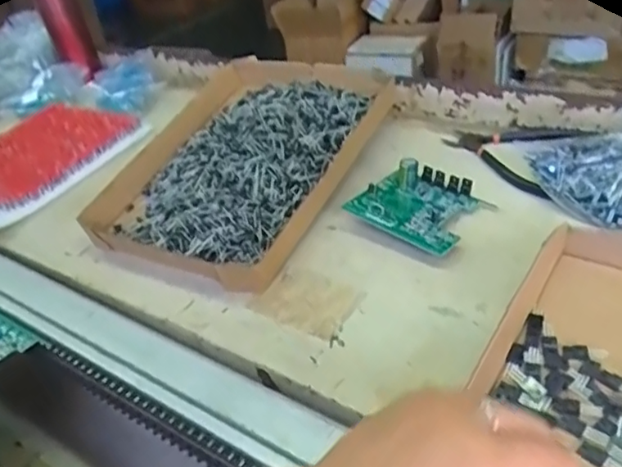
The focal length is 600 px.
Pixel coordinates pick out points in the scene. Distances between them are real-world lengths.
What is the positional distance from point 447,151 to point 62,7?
72.4 centimetres

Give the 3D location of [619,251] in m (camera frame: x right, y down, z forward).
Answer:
(0.234, 0.013, 0.463)

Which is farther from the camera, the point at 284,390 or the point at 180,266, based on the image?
the point at 180,266

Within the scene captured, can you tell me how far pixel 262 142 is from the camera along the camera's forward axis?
65.6 centimetres

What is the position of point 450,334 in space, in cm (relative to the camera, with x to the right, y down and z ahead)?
(10.7, 7.8, 46.3)

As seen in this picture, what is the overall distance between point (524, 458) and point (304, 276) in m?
0.312

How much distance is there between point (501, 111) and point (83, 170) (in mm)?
530

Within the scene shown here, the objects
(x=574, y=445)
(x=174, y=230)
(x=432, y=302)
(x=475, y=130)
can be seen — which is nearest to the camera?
(x=574, y=445)

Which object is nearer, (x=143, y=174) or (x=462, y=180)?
(x=462, y=180)

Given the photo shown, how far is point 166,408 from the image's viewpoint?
0.431 m

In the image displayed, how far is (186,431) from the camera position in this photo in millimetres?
425

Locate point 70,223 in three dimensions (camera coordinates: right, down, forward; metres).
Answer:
(-0.309, -0.013, 0.759)

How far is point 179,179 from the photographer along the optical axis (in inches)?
25.83

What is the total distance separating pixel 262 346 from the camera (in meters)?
0.477

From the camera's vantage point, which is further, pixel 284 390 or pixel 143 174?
pixel 143 174

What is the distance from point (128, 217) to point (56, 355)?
8.05 inches

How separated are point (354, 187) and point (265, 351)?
0.783 ft

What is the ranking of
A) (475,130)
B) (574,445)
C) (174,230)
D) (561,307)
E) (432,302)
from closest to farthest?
(574,445), (561,307), (432,302), (174,230), (475,130)

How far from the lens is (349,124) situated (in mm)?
651

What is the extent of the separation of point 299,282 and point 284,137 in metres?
0.186

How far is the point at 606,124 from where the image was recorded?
61.5 cm

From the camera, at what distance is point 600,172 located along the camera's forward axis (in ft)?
1.723

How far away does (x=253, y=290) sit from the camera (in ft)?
1.745
